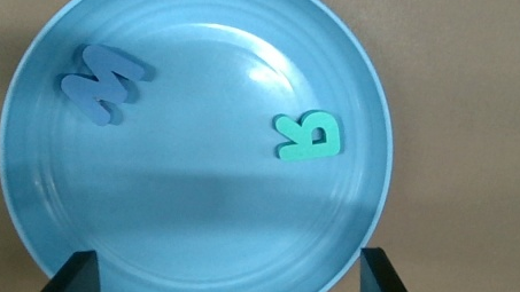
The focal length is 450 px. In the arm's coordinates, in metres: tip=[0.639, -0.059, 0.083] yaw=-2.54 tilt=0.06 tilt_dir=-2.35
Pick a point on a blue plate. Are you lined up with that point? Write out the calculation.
Blue plate: at (219, 168)
Spot straight below the gripper: (229, 185)
Gap right in the image ≈ -0.005 m
Gap up in the image ≈ 0.010 m
Image right, in the arm's axes = (cos(yaw), sin(yaw)) = (cos(-2.54), sin(-2.54)) = (-0.824, -0.566)
Image up, in the arm's axes = (-sin(yaw), cos(yaw)) = (0.566, -0.824)
Move = gap right * image right + gap up * image up = -0.005 * (-0.824, -0.566) + 0.010 * (0.566, -0.824) = (0.010, -0.005) m
Goal = tip + move = (0.639, -0.059) + (0.010, -0.005) = (0.649, -0.064) m
Distance to move = sqrt(0.010^2 + (-0.005)^2) = 0.011 m
Lined up (within 0.02 m)? 0.011 < 0.02, so yes
